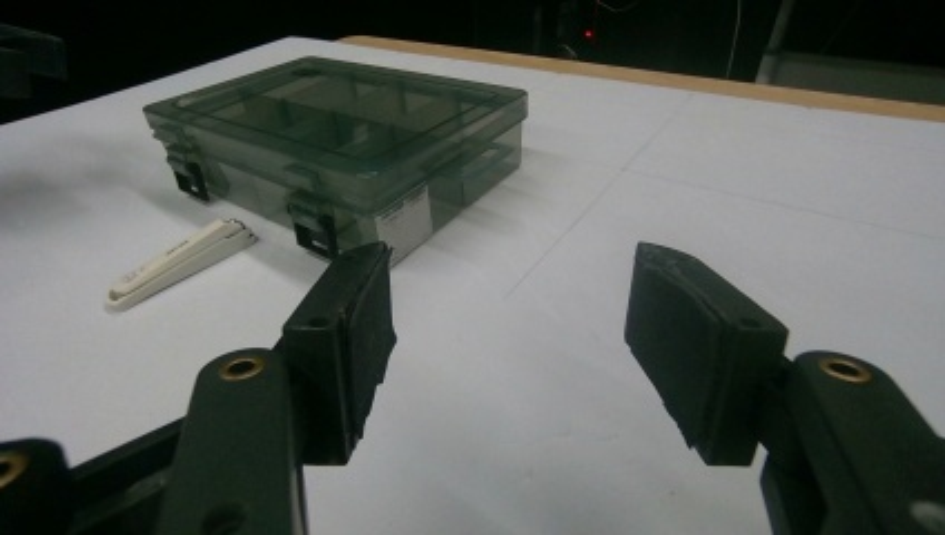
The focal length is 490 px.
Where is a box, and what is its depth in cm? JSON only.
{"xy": [293, 154], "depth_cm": 22.1}
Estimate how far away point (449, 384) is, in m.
0.18
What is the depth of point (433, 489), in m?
0.15
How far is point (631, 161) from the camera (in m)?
0.30
